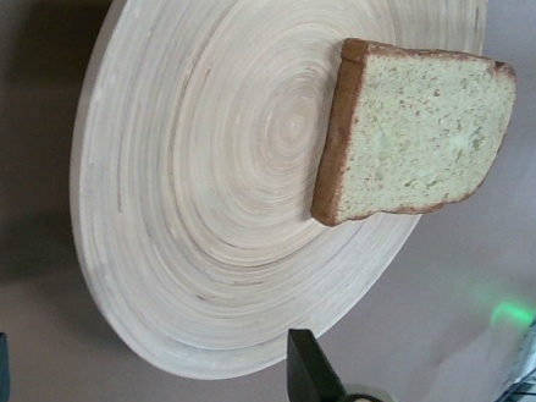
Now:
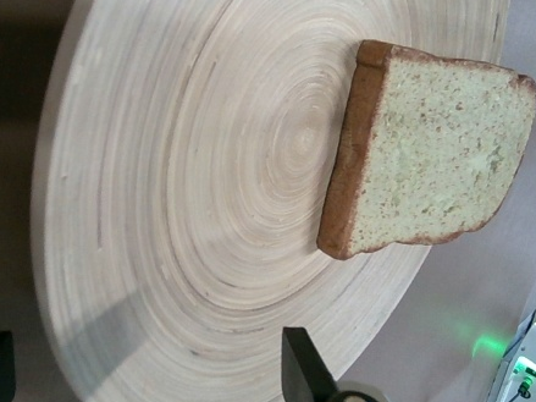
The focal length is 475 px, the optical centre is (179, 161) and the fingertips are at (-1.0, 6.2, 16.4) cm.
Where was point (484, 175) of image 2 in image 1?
[465, 152]
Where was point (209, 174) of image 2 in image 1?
[208, 155]
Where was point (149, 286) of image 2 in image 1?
[160, 243]
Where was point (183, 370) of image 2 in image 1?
[191, 310]
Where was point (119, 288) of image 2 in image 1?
[136, 244]
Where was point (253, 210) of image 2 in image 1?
[249, 184]
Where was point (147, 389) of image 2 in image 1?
[160, 321]
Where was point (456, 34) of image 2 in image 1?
[437, 28]
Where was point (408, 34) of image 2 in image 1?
[391, 31]
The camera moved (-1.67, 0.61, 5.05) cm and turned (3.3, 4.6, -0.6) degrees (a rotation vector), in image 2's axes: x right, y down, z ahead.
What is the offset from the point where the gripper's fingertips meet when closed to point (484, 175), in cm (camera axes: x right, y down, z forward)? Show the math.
In image 1: (465, 152)
Lens distortion: small
With the camera's turn undone = (465, 152) rotated by (-3.3, -4.6, 0.6) degrees = (415, 182)
Disparity in x = 415 - 484 = -69 px
Pixels from centre = 415 - 179 = 236 px
Depth = (focal length * move right - pixels from centre * move ahead) / disparity = (475 * (-1.67) - 236 * 5.05) / (-69) = (-793.25 - 1191.8) / (-69) = -1985.05 / (-69) = 28.8 cm
Right of the camera ~ 18.7 cm
Down from the camera ~ 0.8 cm
Offset = (right, down, depth) - fingertips = (18.7, 0.8, 28.8) - (-1.0, 6.2, 16.4) = (19.7, -5.4, 12.4) cm
Would the fingertips close on that exact spot? no
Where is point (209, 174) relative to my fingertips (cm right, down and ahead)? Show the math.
In image 1: (208, 155)
Lens distortion: small
With the camera's turn undone = (208, 155) rotated by (-3.3, -4.6, 0.6) degrees = (170, 182)
Disparity in x = 170 - 209 = -39 px
Pixels from centre = 170 - 179 = -9 px
Depth = (focal length * move right - pixels from centre * move ahead) / disparity = (475 * (-1.67) - (-9) * 5.05) / (-39) = (-793.25 - (-45.45)) / (-39) = -747.8 / (-39) = 19.2 cm
Right of the camera = (x - centre x) * depth / focal length = (209 - 179) * 19.2 / 475 = 1.2 cm
Down from the camera = (y - centre y) * depth / focal length = (174 - 161) * 19.2 / 475 = 0.5 cm
Offset = (right, down, depth) - fingertips = (1.2, 0.5, 19.2) - (-1.0, 6.2, 16.4) = (2.2, -5.7, 2.8) cm
Would the fingertips close on that exact spot? no
